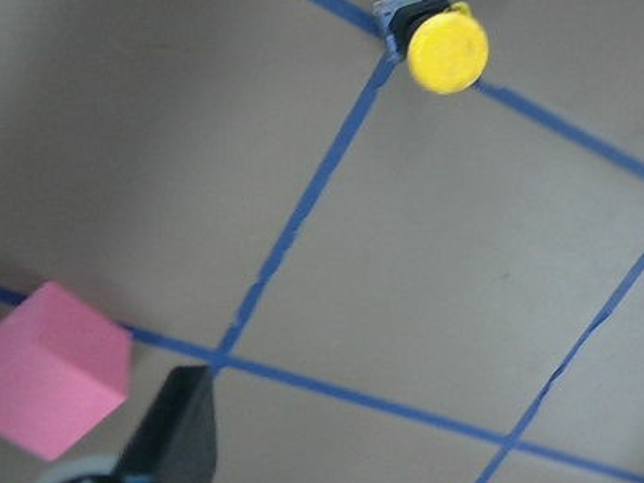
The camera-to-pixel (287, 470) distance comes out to 55.8 cm.
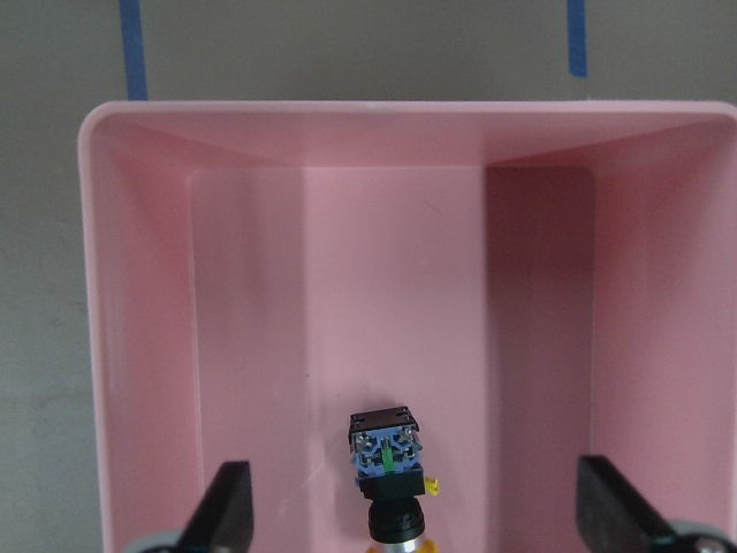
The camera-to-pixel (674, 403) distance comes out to 23.8 cm.
